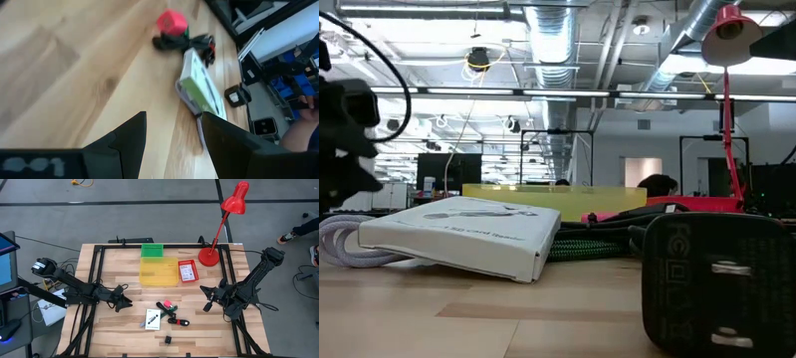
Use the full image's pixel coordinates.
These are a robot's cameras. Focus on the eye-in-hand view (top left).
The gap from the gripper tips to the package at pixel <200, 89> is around 4.0 inches.
